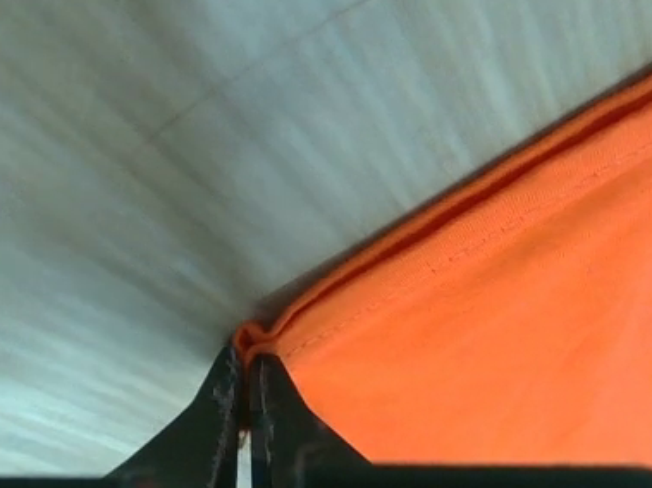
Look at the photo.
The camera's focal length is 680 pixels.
Which is further off, the point at <398, 19> or the point at <97, 317>? Use a full sentence. In this photo, of the point at <398, 19> and the point at <97, 317>, the more distant one is the point at <97, 317>.
how about the point at <49, 64>, is it farther than 6 cm from the camera yep
What depth would a depth sensor at the camera report for the point at <258, 73>, in centimetres? Use a full sentence. The z-distance from the camera to the point at <258, 73> is 9.9 cm.
